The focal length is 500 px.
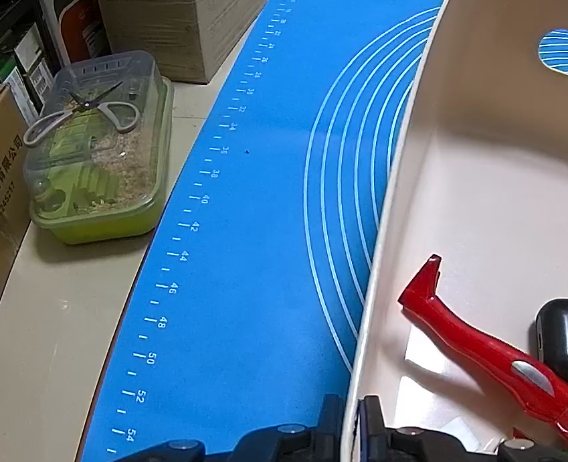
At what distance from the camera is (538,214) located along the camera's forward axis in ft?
0.91

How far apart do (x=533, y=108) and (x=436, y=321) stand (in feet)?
0.54

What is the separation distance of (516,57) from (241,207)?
19.0cm

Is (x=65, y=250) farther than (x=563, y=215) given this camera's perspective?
Yes

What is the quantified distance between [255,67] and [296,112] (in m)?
0.06

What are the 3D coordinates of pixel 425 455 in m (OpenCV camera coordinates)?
(0.026, 0.042, 0.084)

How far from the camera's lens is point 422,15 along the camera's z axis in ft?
1.35

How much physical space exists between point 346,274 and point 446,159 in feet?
0.34

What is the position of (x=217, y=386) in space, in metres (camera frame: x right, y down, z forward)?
(-0.033, 0.073, 0.228)

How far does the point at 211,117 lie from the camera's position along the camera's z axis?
1.112ft

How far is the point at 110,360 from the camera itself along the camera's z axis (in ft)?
0.78

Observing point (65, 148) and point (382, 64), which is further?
point (65, 148)

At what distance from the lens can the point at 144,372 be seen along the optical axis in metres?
0.23

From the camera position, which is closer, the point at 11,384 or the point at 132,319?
the point at 132,319

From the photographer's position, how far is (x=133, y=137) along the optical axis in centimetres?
76.9

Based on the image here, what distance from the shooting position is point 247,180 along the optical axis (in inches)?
11.92

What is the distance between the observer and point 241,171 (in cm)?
30.8
